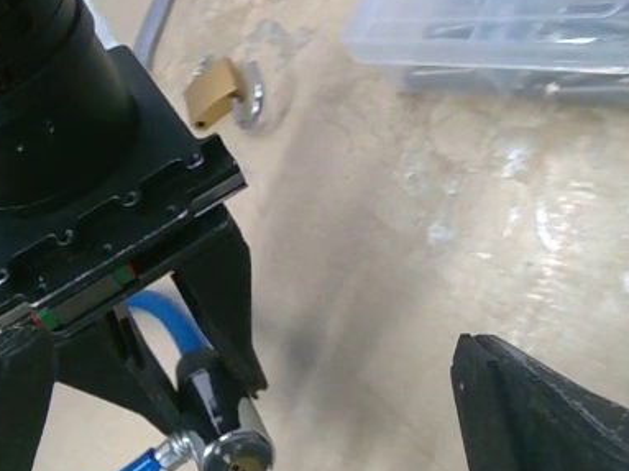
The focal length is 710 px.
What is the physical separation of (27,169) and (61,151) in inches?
0.40

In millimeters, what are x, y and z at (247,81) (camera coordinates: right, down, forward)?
(-41, -92, 419)

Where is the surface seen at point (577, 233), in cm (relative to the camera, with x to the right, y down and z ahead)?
(9.4, -0.1, 25.7)

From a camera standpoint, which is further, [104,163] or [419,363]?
[419,363]

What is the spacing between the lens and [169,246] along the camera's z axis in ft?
0.645

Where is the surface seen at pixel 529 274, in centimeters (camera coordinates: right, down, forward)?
(7.8, 1.4, 26.1)

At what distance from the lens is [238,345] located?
23.2 cm

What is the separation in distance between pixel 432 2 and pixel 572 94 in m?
0.068

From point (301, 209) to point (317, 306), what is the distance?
5.5 cm

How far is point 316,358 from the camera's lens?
0.300 meters

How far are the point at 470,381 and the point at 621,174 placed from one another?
0.500 feet

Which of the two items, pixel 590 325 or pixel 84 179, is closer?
pixel 84 179

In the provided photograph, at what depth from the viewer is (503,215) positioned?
0.278 m

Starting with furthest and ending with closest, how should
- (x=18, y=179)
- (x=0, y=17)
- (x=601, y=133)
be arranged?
(x=601, y=133) → (x=18, y=179) → (x=0, y=17)

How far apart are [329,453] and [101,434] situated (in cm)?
14.2

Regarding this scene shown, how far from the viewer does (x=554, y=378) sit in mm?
114

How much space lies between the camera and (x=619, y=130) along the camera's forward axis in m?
0.265

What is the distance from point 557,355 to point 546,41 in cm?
10.9

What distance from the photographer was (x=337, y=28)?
1.278 feet

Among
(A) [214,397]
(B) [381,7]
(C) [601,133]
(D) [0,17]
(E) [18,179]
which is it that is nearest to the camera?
(D) [0,17]

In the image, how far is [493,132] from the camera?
29.8 cm

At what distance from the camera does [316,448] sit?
0.281 meters
